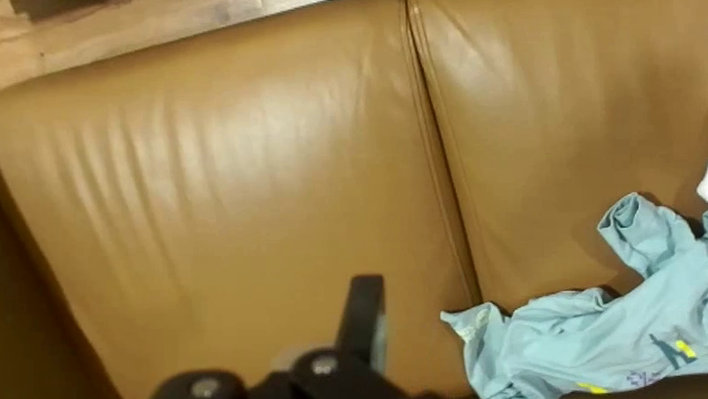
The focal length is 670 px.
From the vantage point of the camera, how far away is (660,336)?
25.01 inches

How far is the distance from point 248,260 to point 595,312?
1.362ft

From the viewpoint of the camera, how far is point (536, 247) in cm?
71.1

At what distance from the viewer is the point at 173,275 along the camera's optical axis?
874 mm

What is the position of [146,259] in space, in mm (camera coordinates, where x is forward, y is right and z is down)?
(878, -256, 76)

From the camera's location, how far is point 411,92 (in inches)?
28.41

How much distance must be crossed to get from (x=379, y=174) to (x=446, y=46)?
0.524 ft

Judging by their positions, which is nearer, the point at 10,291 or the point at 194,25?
the point at 10,291

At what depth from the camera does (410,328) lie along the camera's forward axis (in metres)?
0.80

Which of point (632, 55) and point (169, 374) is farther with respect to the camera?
point (169, 374)

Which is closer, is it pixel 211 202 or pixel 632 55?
pixel 632 55

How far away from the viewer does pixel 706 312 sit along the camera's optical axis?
2.028 ft

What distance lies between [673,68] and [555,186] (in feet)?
0.53

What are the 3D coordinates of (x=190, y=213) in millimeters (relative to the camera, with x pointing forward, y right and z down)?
(840, -194, 18)

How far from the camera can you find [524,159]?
686 mm

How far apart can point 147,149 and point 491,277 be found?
0.43 metres

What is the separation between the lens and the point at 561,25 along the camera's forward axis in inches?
25.34

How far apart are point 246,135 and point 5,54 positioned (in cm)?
81.3

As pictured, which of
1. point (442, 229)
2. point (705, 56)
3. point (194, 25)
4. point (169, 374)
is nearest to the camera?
point (705, 56)

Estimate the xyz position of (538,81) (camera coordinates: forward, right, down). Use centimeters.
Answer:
(66.2, 18.6, -11.9)

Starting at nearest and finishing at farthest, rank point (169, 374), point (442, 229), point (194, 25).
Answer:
point (442, 229), point (169, 374), point (194, 25)

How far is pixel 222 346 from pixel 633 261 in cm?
52.7

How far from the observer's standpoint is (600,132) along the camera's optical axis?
65.1cm
